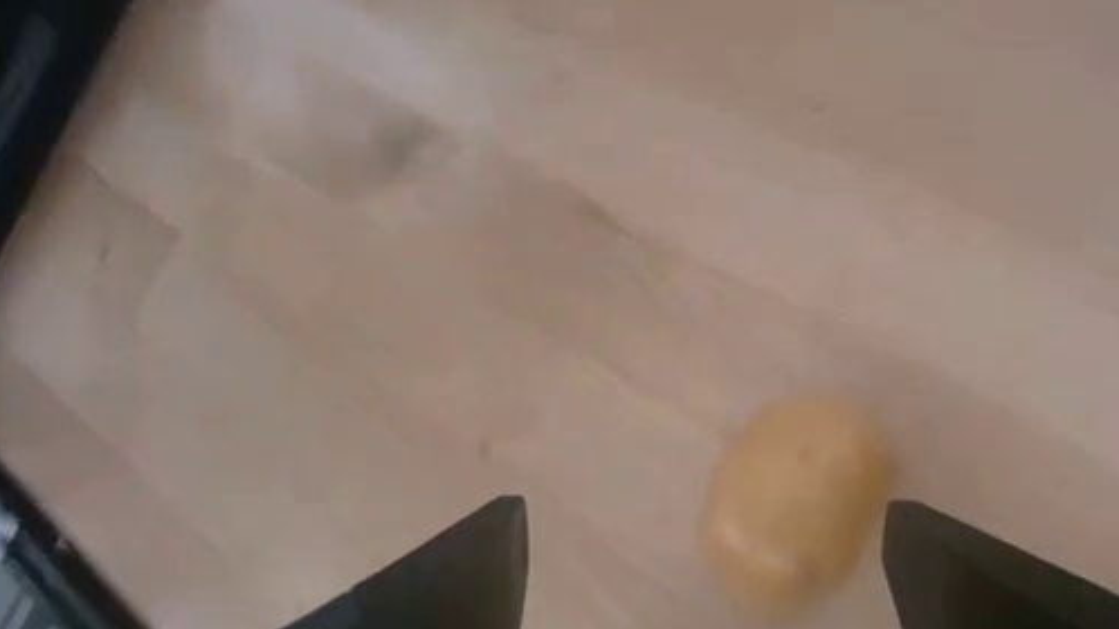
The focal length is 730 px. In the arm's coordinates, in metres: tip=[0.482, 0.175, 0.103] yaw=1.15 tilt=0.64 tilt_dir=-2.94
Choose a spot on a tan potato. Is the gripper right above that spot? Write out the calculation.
Tan potato: at (805, 468)
Spot straight below the gripper: (824, 515)
Error right in the picture ≈ -0.003 m
Error up in the picture ≈ 0.012 m
Picture right, in the arm's axes = (cos(yaw), sin(yaw)) = (cos(1.15), sin(1.15)) = (0.408, 0.913)
Picture up, in the arm's axes = (-sin(yaw), cos(yaw)) = (-0.913, 0.408)
Move = error right × picture right + error up × picture up = -0.003 × (0.408, 0.913) + 0.012 × (-0.913, 0.408) = (-0.012, 0.002) m
Target = tip + move = (0.482, 0.175) + (-0.012, 0.002) = (0.470, 0.177) m
Distance to move = √((-0.012)² + 0.002²) = 0.012 m
Lined up (within 0.02 m)? 0.012 < 0.02, so yes
